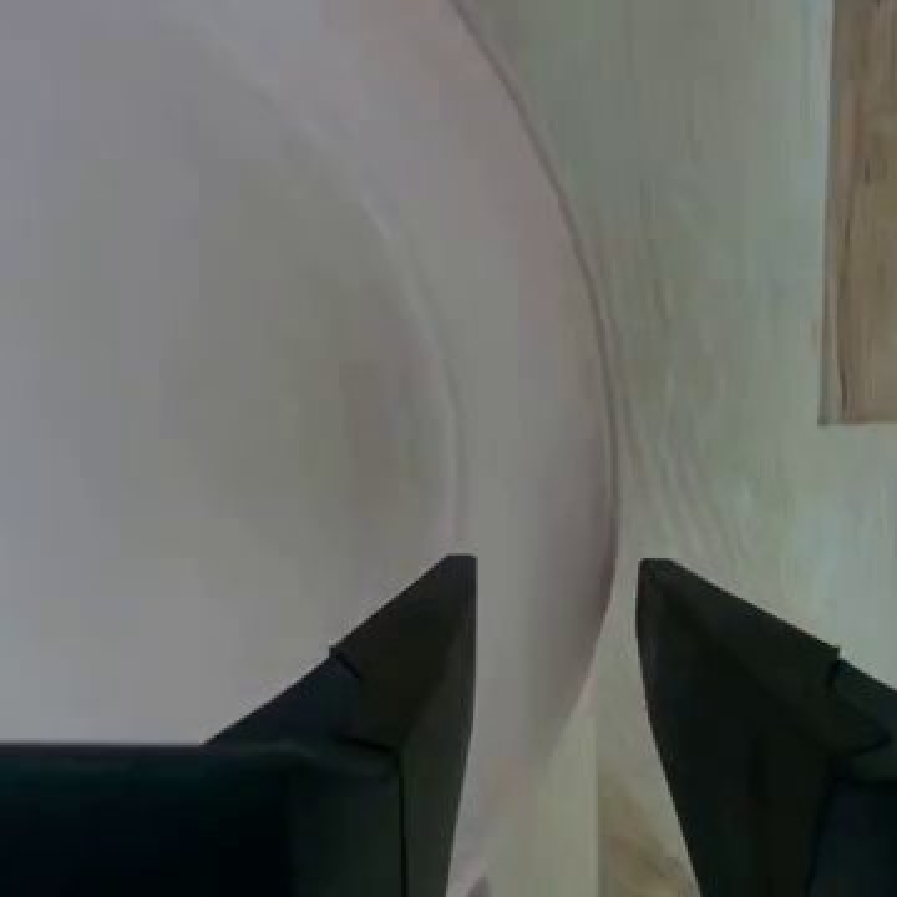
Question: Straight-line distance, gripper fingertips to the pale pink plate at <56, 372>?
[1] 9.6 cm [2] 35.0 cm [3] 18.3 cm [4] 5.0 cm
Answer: 1

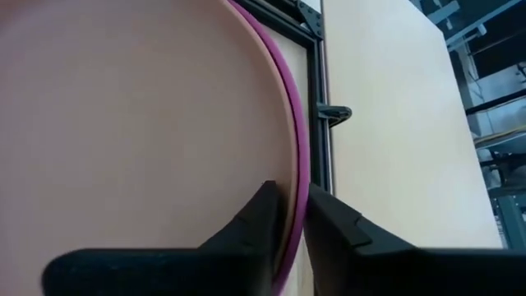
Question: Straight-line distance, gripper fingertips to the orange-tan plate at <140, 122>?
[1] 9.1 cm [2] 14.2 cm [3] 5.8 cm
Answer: 1

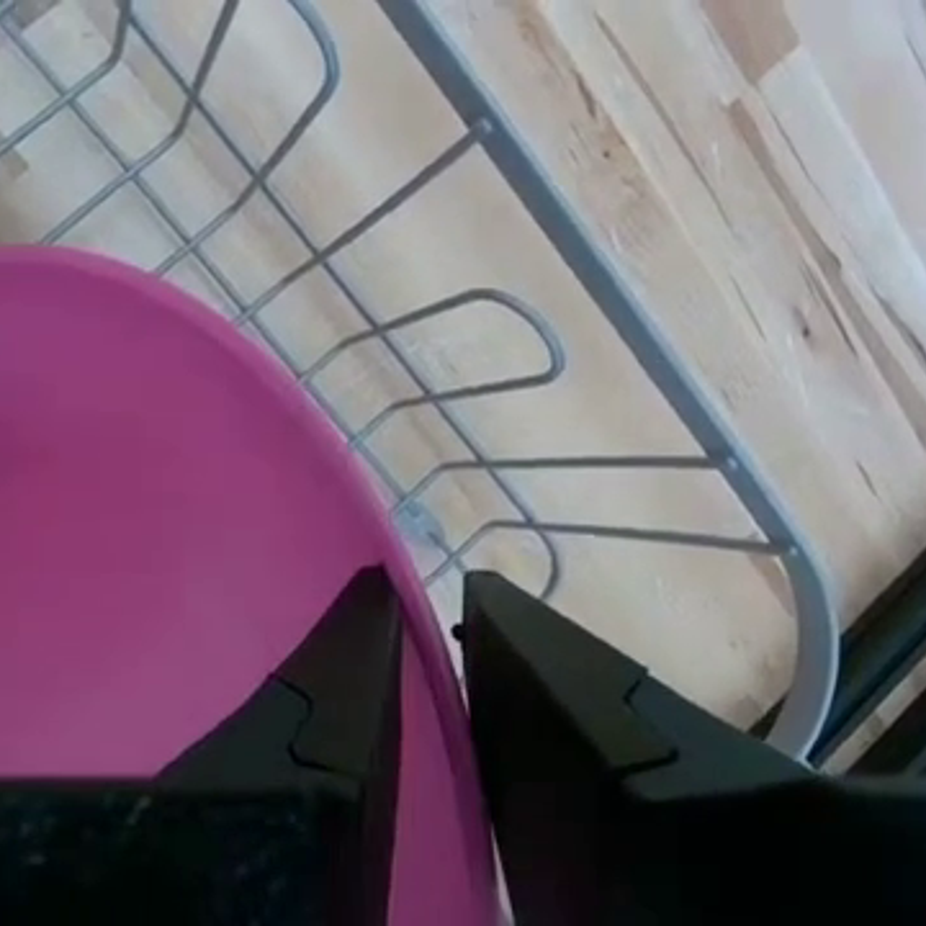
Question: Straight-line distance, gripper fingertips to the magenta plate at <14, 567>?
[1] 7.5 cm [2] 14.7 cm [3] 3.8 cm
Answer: 1

